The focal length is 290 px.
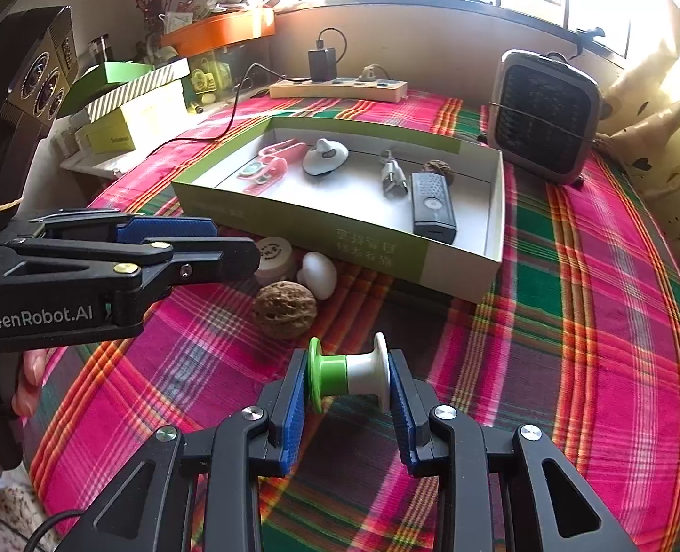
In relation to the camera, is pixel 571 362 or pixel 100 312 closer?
pixel 100 312

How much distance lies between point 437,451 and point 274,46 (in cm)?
80.7

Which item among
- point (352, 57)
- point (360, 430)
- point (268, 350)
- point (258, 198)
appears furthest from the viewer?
point (352, 57)

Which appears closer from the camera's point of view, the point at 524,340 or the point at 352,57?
the point at 524,340

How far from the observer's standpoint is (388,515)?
0.09 metres

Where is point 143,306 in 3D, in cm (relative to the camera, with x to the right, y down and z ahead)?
(-5.1, 0.8, 6.3)

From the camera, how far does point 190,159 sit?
0.31m

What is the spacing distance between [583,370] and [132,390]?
0.26m

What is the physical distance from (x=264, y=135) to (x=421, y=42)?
42.8 centimetres

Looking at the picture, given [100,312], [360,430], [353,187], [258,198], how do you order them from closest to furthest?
[100,312] → [360,430] → [258,198] → [353,187]

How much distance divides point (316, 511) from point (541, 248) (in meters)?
0.22

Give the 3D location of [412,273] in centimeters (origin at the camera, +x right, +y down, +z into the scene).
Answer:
(4.0, -0.1, 15.5)

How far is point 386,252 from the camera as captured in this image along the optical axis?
15.2 cm

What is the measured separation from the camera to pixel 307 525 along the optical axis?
0.282 feet

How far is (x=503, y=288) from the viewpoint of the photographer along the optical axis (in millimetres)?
157

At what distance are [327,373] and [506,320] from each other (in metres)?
0.11

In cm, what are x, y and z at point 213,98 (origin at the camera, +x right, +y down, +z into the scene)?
(-29.3, -41.2, 53.1)

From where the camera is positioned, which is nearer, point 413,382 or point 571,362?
point 413,382

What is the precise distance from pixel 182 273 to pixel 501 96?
311 mm

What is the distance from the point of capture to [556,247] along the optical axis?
0.588 feet

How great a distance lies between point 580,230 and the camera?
0.625 ft

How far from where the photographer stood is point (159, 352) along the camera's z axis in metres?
0.14

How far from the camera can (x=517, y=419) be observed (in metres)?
0.11
